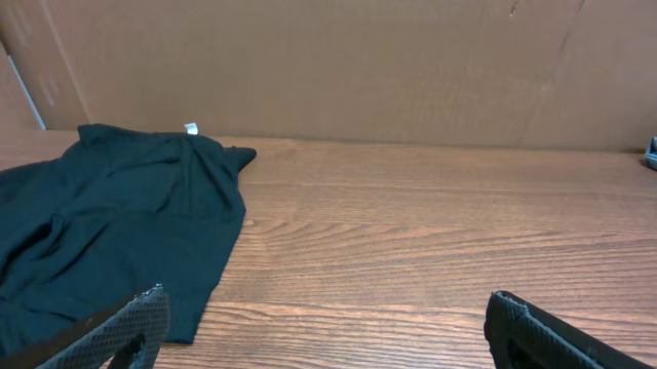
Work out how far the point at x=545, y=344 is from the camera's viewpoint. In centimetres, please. approximately 7.1 centimetres
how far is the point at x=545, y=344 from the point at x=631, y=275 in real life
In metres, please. approximately 0.388 metres
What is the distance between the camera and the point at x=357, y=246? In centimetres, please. approximately 36.6 centimetres
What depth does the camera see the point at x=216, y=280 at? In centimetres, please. approximately 31.5 centimetres
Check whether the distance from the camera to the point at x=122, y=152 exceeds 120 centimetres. no
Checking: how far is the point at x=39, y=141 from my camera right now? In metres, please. approximately 0.567 metres
